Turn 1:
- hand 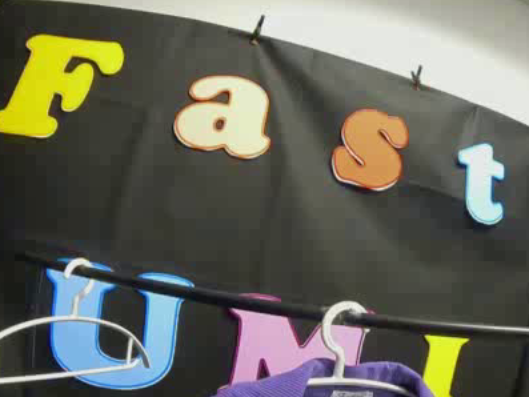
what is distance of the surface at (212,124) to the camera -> The distance from the camera to the surface at (212,124) is 0.998 meters.
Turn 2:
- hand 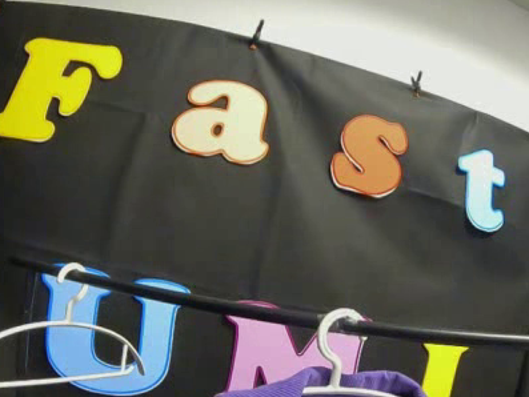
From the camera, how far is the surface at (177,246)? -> The depth of the surface at (177,246) is 0.899 meters.
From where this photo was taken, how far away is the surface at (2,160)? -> The surface at (2,160) appears at a camera distance of 0.869 meters.
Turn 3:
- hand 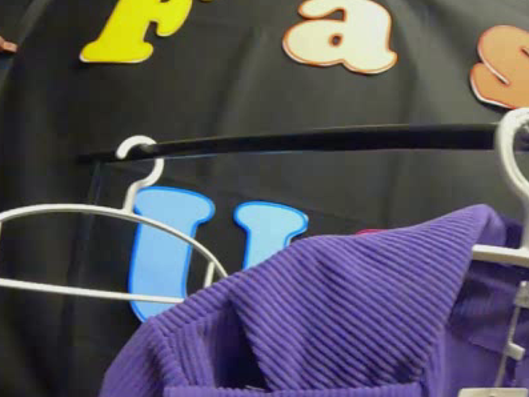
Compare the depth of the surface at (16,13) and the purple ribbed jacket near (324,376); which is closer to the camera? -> Of the surface at (16,13) and the purple ribbed jacket near (324,376), nearest the camera position is the purple ribbed jacket near (324,376).
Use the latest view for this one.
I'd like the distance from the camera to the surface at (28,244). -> Measured from the camera, the surface at (28,244) is 0.796 meters away.
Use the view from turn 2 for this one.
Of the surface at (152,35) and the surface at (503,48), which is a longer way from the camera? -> Checking the surface at (152,35) against the surface at (503,48), the farther from the camera turns out to be the surface at (503,48).
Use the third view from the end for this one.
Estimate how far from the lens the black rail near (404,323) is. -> The black rail near (404,323) lies at roughly 0.386 meters from the camera.
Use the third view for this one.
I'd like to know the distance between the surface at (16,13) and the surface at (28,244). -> A straight line from the surface at (16,13) to the surface at (28,244) would be 0.712 meters long.
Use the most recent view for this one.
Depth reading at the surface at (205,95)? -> Along the camera's viewing axis, the surface at (205,95) is 0.813 meters out.
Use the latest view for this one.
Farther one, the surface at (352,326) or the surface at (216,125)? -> Comparing the surface at (352,326) with the surface at (216,125), the object at greater depth is the surface at (216,125).
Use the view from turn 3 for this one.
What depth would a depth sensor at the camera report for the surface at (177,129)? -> The z-distance from the camera to the surface at (177,129) is 0.799 meters.
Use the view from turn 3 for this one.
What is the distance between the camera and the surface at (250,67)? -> The camera's distance to the surface at (250,67) comes out to 0.817 meters.
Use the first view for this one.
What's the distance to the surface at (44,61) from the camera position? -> The camera sees the surface at (44,61) at a depth of 0.944 meters.
